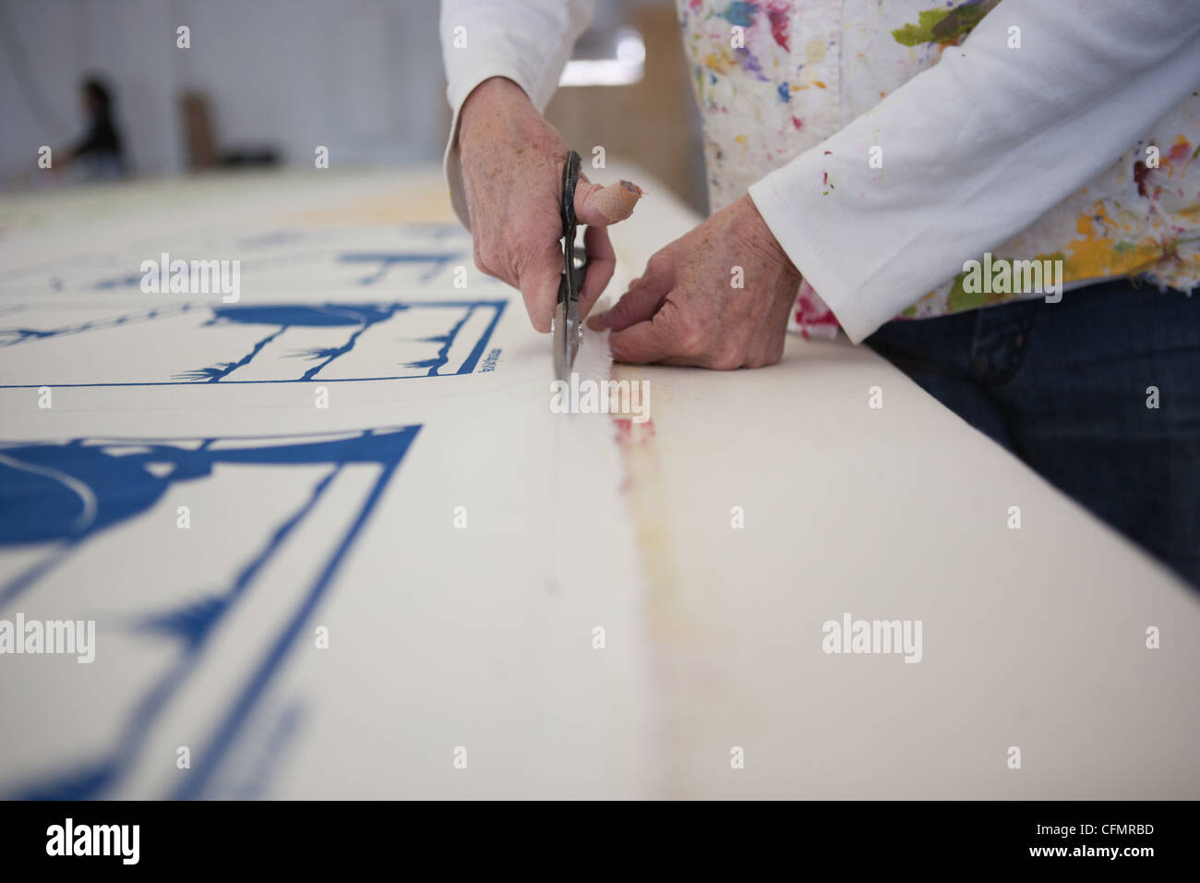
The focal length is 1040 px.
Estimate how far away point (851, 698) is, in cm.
44.1
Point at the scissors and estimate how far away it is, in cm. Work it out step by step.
Location: (568, 280)
Edges: (568, 381), (572, 151)
Span in pixels = √((572 − 568)² + (381 − 151)²) = 230 px
Physical span ≈ 15.5 cm
Distance from the camera = focal length × physical span / span in pixels = 1040 × 15.5 / 230 = 70.1 cm
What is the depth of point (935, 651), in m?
0.459
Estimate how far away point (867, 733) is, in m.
0.429
